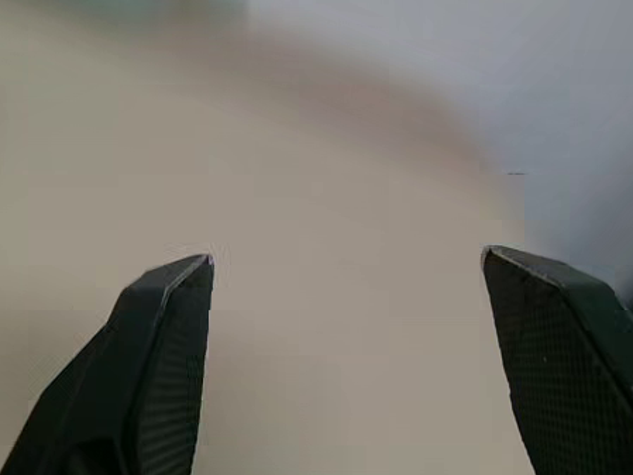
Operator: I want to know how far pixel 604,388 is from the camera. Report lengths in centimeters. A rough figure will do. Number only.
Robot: 6
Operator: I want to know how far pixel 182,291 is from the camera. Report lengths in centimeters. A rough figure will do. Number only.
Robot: 8
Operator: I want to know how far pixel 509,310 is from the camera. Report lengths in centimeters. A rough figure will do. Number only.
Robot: 9
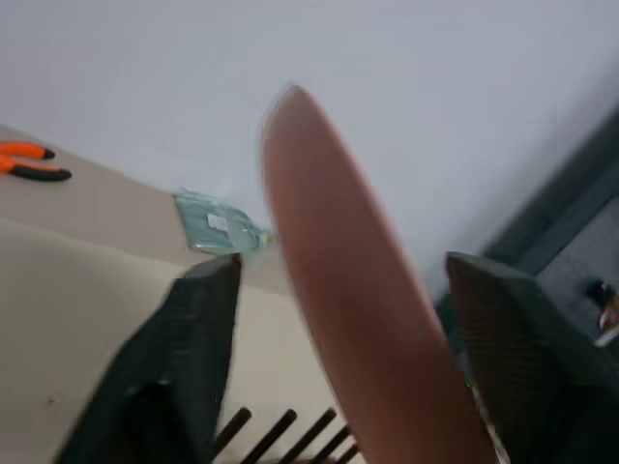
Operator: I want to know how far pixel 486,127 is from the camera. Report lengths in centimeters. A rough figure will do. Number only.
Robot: 82
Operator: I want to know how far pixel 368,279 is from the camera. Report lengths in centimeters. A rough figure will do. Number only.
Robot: 8
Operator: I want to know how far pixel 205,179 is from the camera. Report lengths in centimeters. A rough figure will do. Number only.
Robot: 61
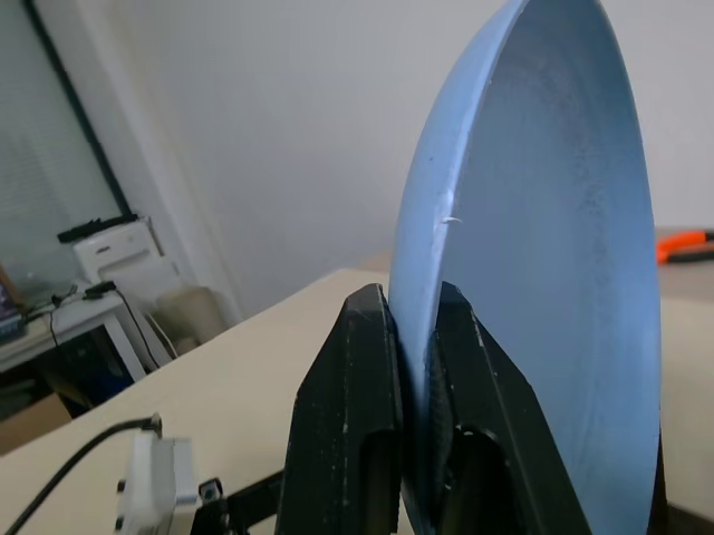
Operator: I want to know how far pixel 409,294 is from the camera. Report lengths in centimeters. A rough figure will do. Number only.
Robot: 7
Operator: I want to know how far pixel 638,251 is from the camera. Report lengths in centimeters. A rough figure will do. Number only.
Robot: 20
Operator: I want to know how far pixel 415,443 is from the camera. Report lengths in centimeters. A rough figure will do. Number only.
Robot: 7
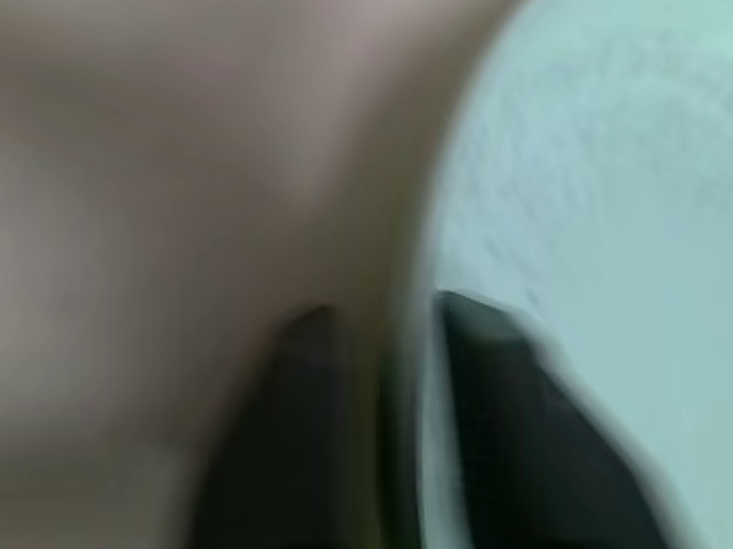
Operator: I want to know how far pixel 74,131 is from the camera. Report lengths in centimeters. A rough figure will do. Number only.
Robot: 9
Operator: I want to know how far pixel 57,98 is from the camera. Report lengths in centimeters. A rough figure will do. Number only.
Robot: 9
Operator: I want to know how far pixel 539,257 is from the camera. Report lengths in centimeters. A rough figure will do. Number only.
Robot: 13
